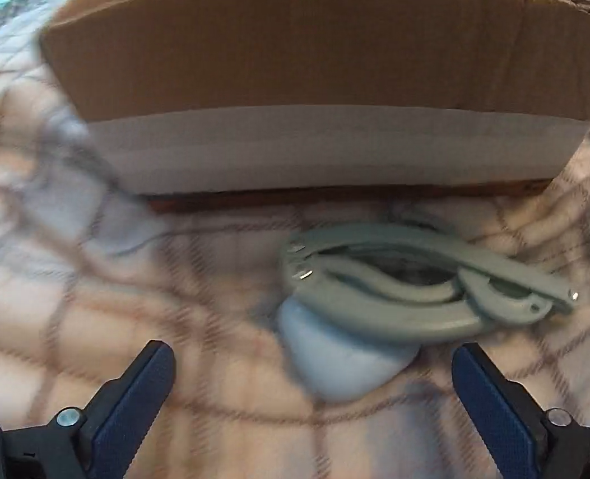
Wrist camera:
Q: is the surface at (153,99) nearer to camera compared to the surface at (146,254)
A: Yes.
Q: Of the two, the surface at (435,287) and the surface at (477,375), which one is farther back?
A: surface at (435,287)
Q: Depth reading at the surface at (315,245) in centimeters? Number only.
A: 12.9
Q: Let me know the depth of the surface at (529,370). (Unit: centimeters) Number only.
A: 10.5
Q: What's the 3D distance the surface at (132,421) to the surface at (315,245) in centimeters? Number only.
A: 8.7
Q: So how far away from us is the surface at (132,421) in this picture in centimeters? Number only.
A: 7.6
